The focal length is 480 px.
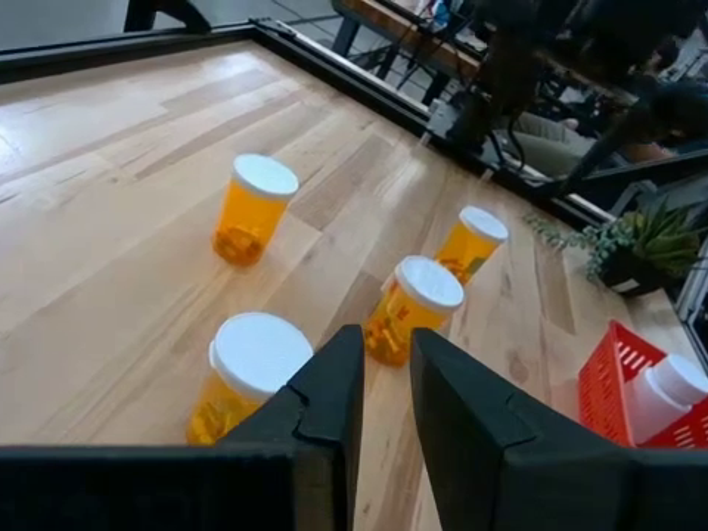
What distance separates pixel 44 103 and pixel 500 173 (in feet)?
1.920

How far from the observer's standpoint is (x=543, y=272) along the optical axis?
56.1 centimetres

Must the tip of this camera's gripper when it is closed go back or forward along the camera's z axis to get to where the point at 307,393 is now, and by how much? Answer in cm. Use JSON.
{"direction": "back", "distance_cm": 3.7}

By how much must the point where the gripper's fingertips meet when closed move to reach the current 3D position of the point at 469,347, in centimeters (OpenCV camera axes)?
(8.4, 4.6, 27.7)

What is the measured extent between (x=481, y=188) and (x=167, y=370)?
543 millimetres

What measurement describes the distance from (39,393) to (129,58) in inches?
16.50

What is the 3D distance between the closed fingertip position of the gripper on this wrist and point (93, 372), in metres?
0.190

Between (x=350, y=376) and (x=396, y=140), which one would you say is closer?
(x=350, y=376)

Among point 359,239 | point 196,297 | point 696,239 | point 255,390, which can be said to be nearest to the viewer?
point 255,390

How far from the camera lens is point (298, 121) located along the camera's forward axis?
586mm

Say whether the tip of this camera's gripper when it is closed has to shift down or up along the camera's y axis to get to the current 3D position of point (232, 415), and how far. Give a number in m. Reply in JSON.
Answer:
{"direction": "down", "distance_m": 0.044}

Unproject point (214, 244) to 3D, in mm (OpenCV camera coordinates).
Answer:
(-100, -15, 342)

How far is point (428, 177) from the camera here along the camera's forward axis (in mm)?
628

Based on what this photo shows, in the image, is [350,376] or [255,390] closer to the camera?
[350,376]

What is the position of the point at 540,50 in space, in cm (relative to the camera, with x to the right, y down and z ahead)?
(14.3, -16.5, 36.8)

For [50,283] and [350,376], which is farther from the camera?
[50,283]

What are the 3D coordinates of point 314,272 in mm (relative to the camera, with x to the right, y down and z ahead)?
(-31, 5, 374)

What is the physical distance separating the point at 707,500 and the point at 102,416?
241 millimetres

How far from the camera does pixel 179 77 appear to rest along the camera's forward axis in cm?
53.2

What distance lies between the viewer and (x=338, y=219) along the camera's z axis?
45.1cm

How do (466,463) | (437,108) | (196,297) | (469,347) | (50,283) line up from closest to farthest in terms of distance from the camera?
(466,463), (50,283), (196,297), (469,347), (437,108)

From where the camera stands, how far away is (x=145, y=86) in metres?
0.482

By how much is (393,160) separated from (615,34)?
1.068ft

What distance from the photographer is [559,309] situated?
505mm

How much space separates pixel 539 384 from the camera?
1.275 ft

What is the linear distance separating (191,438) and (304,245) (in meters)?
0.196

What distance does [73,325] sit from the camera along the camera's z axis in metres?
0.250
